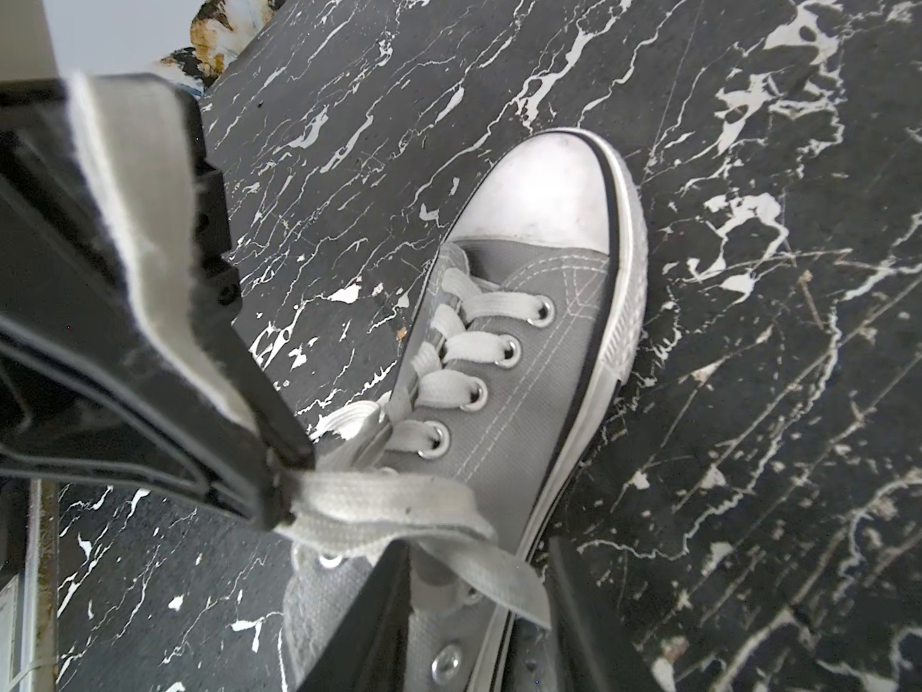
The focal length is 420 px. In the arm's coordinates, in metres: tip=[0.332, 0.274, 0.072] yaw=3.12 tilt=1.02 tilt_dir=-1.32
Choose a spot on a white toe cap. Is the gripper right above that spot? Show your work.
White toe cap: pixel (538, 203)
Where the gripper would land: (530, 564)
Error right in the picture: about 0.006 m
Error up in the picture: about 0.122 m
Picture right, in the arm's axes = (cos(yaw), sin(yaw)) = (cos(3.12), sin(3.12)) = (-1.000, 0.022)
Picture up, in the arm's axes = (-sin(yaw), cos(yaw)) = (-0.022, -1.000)
Move = error right * picture right + error up * picture up = 0.006 * (-1.000, 0.022) + 0.122 * (-0.022, -1.000) = (-0.009, -0.122) m
Target = tip + move = (0.332, 0.274) + (-0.009, -0.122) = (0.323, 0.152) m
Length of the move = sqrt((-0.009)^2 + (-0.122)^2) = 0.122 m
Lined up (within 0.02 m)? 0.122 >= 0.02, so no
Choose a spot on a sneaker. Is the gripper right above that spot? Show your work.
Sneaker: pixel (496, 380)
Where the gripper would land: (530, 564)
Error right in the picture: about -0.012 m
Error up in the picture: about 0.051 m
Picture right, in the arm's axes = (cos(yaw), sin(yaw)) = (cos(3.12), sin(3.12)) = (-1.000, 0.022)
Picture up, in the arm's axes = (-sin(yaw), cos(yaw)) = (-0.022, -1.000)
Move = error right * picture right + error up * picture up = -0.012 * (-1.000, 0.022) + 0.051 * (-0.022, -1.000) = (0.011, -0.051) m
Target = tip + move = (0.332, 0.274) + (0.011, -0.051) = (0.343, 0.223) m
Length of the move = sqrt(0.011^2 + (-0.051)^2) = 0.052 m
Lined up (within 0.02 m)? 0.052 >= 0.02, so no
